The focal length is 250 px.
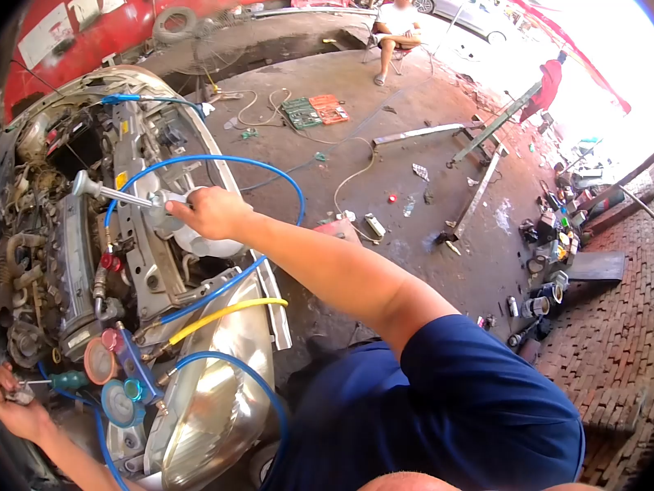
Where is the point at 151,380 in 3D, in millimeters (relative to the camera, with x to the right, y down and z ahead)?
(-264, 203, 267)

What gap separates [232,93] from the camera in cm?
203.8

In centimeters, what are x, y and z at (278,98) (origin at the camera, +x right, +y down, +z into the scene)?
(-46.4, -139.2, 206.4)

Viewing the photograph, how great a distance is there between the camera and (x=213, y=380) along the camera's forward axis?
34.7cm

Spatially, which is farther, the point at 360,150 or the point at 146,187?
the point at 360,150

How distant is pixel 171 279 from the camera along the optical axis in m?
0.430

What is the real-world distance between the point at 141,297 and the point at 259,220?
0.270 metres

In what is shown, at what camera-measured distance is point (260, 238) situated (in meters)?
0.345

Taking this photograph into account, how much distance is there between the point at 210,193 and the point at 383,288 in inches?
11.65

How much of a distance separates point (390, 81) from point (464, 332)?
9.839 feet

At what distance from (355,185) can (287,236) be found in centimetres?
158.2

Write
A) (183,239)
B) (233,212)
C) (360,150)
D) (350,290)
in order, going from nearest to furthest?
(350,290)
(233,212)
(183,239)
(360,150)

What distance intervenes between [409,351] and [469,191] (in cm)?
231.7

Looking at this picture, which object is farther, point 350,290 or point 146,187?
point 146,187

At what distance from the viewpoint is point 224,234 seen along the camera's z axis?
1.163 feet

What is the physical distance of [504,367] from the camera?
0.563 ft

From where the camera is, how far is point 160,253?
1.416 ft

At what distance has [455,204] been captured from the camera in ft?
6.518

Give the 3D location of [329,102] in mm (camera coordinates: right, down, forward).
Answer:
(24, -1340, 2077)

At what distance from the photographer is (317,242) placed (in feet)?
1.096

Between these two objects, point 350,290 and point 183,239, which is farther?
point 183,239

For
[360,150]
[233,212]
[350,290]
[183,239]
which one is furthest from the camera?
[360,150]

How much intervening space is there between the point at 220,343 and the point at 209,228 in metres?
0.322
